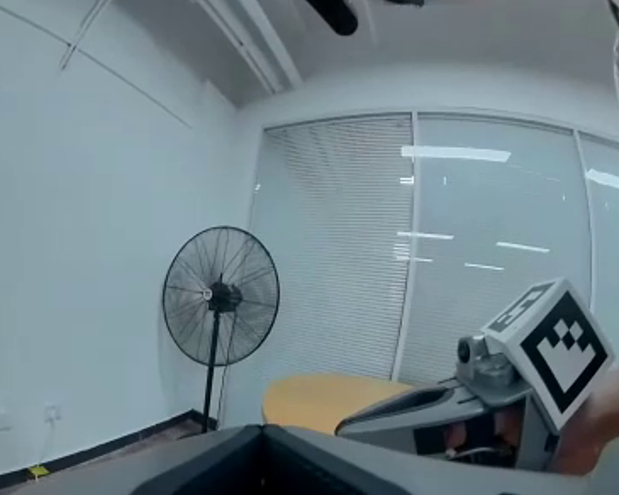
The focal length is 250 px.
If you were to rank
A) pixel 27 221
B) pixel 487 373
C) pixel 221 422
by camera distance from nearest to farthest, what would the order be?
1. pixel 487 373
2. pixel 27 221
3. pixel 221 422

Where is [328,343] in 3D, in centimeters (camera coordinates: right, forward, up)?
(12.8, 152.5, -58.8)

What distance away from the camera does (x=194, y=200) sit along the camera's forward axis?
5.640 ft

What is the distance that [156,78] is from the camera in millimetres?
1362

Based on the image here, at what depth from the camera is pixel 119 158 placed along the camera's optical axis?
1.169 meters

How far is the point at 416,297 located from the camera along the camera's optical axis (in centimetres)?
144.8

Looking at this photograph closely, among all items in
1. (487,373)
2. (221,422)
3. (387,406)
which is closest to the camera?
(487,373)

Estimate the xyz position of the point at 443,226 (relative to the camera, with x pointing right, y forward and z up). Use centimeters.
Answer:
(78.5, 149.8, 14.3)

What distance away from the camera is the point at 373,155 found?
5.636 ft

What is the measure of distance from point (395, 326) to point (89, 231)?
1741 mm

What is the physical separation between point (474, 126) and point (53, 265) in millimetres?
2480

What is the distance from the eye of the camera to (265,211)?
186.7 centimetres

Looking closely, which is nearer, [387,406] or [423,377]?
[387,406]

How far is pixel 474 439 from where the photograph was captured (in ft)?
0.382

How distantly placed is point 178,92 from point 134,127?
0.485 metres

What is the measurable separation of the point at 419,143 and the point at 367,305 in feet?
3.583

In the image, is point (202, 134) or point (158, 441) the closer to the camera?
point (158, 441)

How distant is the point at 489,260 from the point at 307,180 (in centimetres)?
122.9

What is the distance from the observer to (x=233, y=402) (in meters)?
1.596

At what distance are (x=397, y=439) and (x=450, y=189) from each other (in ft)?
5.508

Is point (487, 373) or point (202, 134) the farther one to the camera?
point (202, 134)

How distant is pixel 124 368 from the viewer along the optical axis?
113.5 cm

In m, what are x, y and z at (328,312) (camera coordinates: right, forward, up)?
(0.123, 1.571, -0.401)
